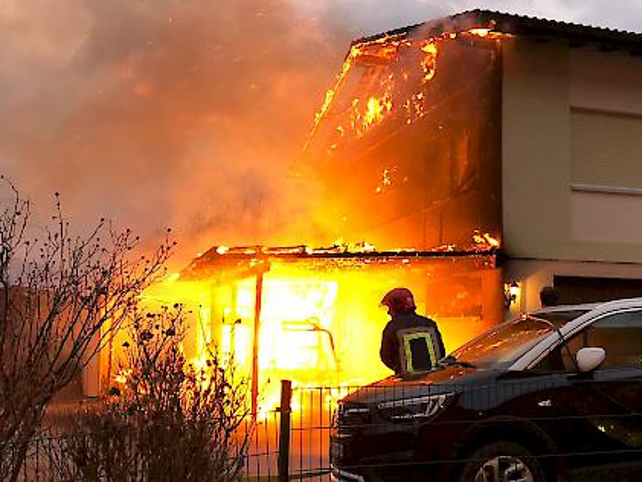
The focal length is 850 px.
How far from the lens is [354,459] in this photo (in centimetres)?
602

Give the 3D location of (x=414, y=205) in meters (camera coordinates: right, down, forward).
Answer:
(1.69, -0.65, 15.38)

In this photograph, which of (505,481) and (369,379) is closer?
(505,481)

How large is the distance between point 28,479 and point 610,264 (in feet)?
33.2

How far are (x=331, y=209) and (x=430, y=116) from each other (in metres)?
5.55

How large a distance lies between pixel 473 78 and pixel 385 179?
4.00m

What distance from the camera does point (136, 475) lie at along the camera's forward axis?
4557 mm

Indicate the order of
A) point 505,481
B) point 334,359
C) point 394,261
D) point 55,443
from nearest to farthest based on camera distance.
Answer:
1. point 55,443
2. point 505,481
3. point 394,261
4. point 334,359

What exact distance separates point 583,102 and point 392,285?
433cm

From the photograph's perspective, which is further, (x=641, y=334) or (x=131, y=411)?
(x=641, y=334)

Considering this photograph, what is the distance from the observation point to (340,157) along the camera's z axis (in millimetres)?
19669

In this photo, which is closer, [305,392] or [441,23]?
[305,392]

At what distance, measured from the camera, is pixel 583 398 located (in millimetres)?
6139

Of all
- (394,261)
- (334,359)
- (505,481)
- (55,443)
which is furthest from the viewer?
(334,359)

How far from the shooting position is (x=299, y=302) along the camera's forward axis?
49.1 ft

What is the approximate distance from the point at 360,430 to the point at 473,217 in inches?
297

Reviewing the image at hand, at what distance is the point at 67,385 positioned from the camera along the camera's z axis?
16.4ft

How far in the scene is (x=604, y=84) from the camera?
13074 millimetres

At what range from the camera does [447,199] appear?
14.1 metres

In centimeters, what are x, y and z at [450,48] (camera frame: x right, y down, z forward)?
(222, -331, 1446)

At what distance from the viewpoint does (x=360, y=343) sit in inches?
588

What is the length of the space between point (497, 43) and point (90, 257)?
9.01 metres

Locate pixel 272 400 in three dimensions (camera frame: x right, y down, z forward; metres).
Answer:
(-0.74, 2.43, 13.11)
